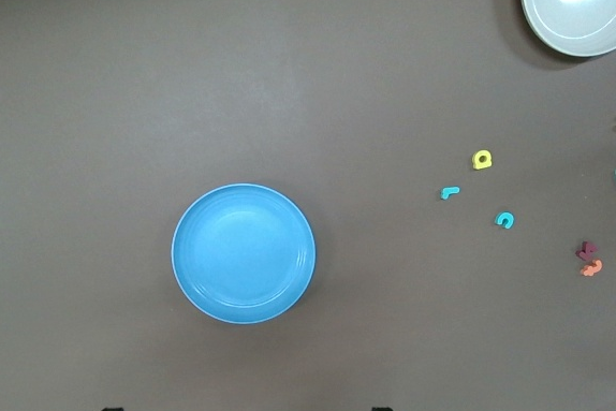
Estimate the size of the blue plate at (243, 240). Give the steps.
Physical size: about 19.7 cm
Edge pixels: (172, 253), (314, 253)
Size in pixels = 314 - 172 = 142 px
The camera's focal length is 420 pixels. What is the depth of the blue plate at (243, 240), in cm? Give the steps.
Distance = focal length * physical size / size in pixels = 420 * 19.7 / 142 = 58.3 cm
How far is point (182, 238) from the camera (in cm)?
57.2
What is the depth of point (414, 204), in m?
0.602
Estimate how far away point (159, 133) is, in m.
0.556
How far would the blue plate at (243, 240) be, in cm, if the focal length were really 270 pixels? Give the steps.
Distance = focal length * physical size / size in pixels = 270 * 19.7 / 142 = 37.5 cm
